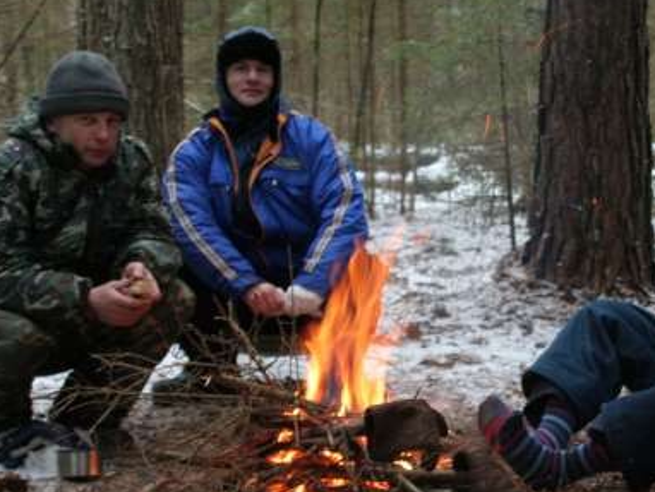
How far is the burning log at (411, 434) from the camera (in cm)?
383.0
